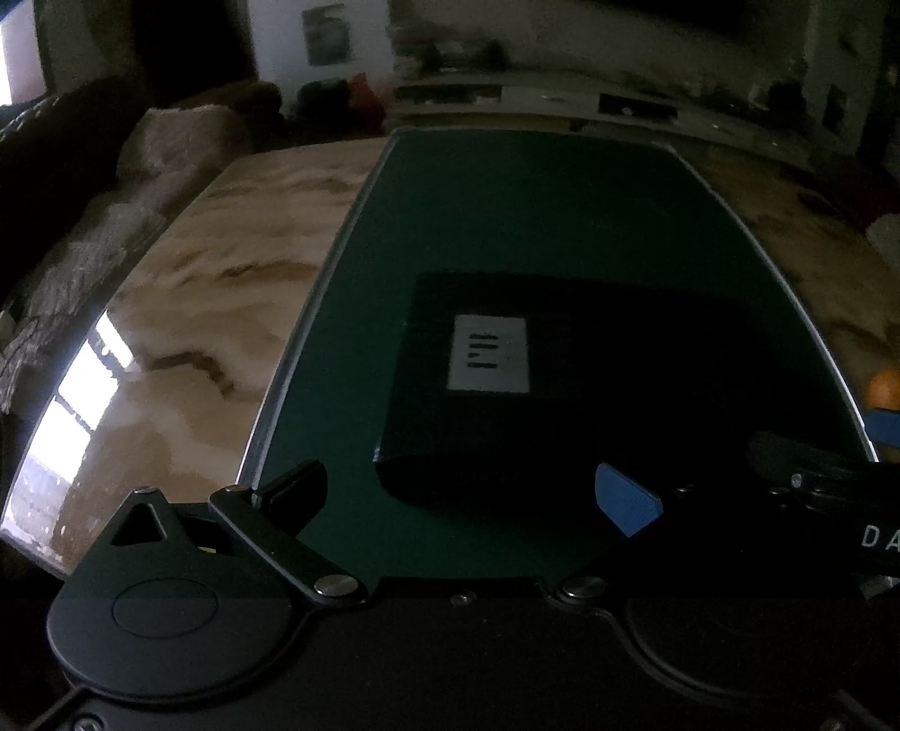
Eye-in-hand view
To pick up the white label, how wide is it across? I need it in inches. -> About 1.9 inches
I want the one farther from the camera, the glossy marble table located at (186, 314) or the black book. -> The glossy marble table
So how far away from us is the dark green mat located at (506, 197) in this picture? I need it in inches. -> About 20.5 inches
